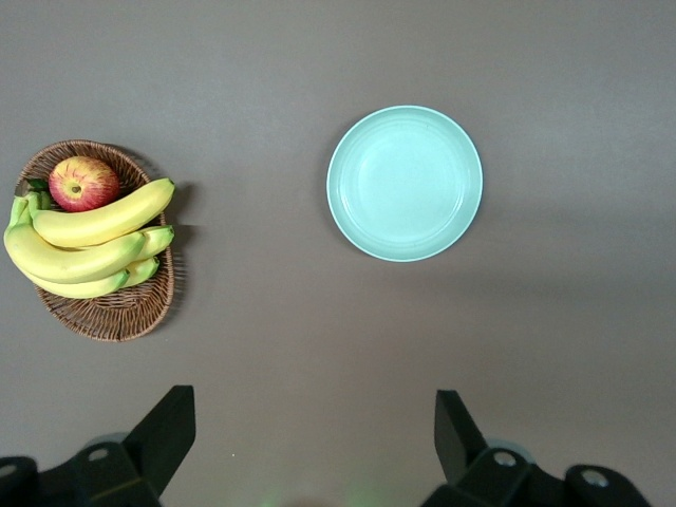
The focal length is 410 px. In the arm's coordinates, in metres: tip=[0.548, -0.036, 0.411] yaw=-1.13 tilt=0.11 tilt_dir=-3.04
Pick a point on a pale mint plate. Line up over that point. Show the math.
Pale mint plate: at (405, 182)
Going straight down, the gripper lands at: (345, 244)
Error right in the picture ≈ 0.082 m
Error up in the picture ≈ 0.084 m
Picture right, in the arm's axes = (cos(yaw), sin(yaw)) = (cos(-1.13), sin(-1.13)) = (0.427, -0.904)
Picture up, in the arm's axes = (-sin(yaw), cos(yaw)) = (0.904, 0.427)
Move = error right × picture right + error up × picture up = 0.082 × (0.427, -0.904) + 0.084 × (0.904, 0.427) = (0.111, -0.038) m
Target = tip + move = (0.548, -0.036) + (0.111, -0.038) = (0.659, -0.074) m
Distance to move = √(0.111² + (-0.038)²) = 0.117 m
Already lined up (within 0.02 m)? 0.117 ≥ 0.02, so no
